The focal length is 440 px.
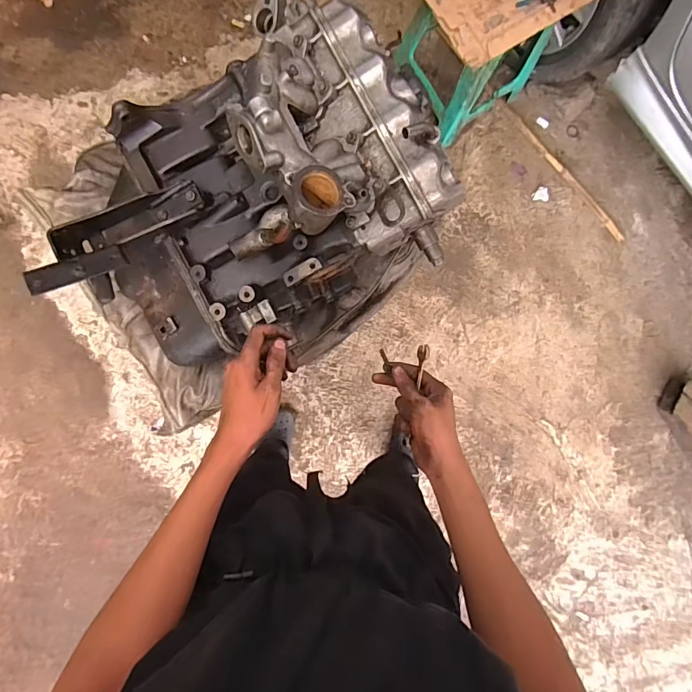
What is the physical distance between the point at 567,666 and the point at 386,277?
59.5cm

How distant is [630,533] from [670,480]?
0.206 metres

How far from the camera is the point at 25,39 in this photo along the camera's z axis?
122.7cm

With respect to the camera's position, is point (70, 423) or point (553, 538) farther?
point (553, 538)

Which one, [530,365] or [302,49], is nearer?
[302,49]

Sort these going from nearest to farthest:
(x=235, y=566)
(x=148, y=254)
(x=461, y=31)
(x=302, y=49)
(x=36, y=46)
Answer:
(x=235, y=566) < (x=302, y=49) < (x=148, y=254) < (x=461, y=31) < (x=36, y=46)

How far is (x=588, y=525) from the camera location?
1401mm

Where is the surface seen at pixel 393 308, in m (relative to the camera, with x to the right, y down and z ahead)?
(0.147, -0.123, 1.367)

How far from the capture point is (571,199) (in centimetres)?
140.4

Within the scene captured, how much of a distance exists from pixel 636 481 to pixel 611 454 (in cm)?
10.8

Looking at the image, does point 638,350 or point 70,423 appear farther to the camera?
point 638,350

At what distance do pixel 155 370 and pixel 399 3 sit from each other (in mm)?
1394

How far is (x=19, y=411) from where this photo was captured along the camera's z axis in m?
1.228

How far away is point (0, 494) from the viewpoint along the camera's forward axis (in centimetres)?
121.2

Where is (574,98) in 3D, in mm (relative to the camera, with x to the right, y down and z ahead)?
(700, -762, 1315)

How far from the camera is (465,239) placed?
1.393 metres

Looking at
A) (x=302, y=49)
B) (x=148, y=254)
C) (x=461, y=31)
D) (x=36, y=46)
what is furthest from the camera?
(x=36, y=46)

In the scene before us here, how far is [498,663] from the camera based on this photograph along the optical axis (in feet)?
1.027

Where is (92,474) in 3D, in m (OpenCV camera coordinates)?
(-0.698, 0.346, 1.227)

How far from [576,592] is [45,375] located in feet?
5.507

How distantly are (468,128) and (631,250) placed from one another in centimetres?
64.9

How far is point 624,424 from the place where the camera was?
1411 millimetres

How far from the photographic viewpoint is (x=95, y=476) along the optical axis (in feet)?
4.031
